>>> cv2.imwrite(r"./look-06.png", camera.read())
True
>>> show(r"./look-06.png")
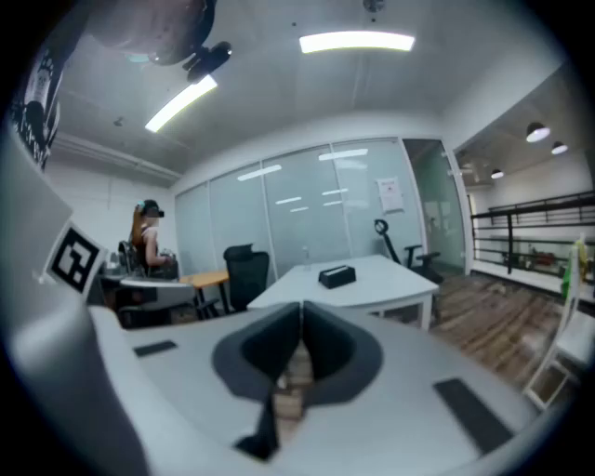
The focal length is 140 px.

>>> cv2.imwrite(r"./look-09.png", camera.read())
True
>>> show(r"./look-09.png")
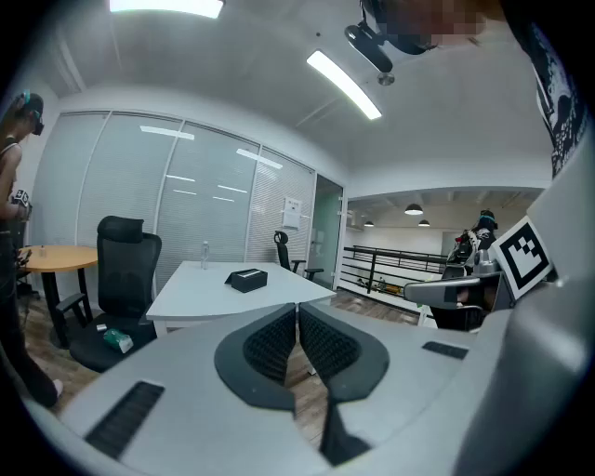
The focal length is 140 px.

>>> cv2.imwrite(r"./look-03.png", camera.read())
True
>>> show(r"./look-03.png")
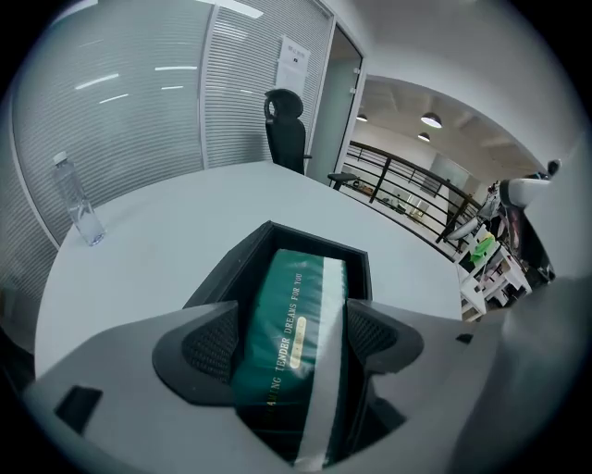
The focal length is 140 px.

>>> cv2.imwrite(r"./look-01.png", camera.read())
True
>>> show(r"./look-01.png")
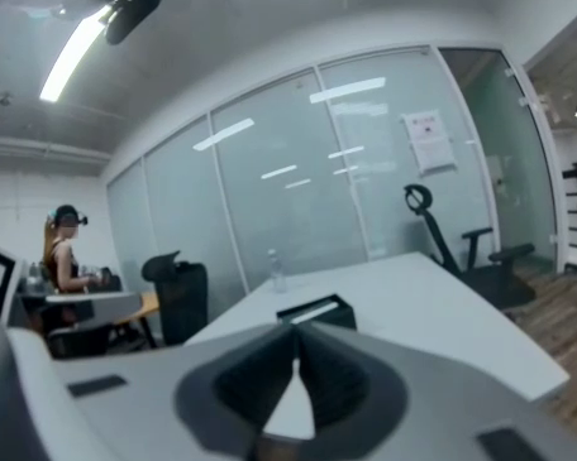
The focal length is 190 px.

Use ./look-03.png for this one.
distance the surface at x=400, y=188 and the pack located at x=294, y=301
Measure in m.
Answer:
3.03 meters
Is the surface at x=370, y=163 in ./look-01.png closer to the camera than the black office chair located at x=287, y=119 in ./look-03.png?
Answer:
no
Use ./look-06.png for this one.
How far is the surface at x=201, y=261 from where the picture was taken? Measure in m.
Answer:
2.30 meters
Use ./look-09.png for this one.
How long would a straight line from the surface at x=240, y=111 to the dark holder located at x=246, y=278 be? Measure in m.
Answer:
2.29 meters
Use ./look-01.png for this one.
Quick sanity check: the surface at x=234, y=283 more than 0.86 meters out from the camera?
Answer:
yes
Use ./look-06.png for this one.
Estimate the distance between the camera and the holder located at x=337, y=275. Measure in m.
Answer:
0.82 meters
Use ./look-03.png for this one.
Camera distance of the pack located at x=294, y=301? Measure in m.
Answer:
0.09 meters
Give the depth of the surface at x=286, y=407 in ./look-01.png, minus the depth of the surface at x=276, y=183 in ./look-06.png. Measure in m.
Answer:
-1.70 meters
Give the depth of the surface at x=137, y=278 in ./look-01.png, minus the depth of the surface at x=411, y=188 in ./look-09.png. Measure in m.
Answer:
0.30 meters
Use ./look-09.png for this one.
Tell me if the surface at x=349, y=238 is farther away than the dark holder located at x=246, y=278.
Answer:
yes
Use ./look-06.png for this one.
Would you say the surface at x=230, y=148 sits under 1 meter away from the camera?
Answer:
no
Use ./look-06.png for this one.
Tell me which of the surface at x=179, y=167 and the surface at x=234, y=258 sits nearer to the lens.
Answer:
the surface at x=234, y=258
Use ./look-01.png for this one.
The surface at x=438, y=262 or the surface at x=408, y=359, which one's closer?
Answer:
the surface at x=408, y=359
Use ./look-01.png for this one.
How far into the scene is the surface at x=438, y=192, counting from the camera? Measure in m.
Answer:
1.16 meters
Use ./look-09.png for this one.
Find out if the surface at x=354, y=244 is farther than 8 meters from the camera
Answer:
no
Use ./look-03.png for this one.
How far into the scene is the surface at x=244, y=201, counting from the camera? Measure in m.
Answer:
0.37 meters
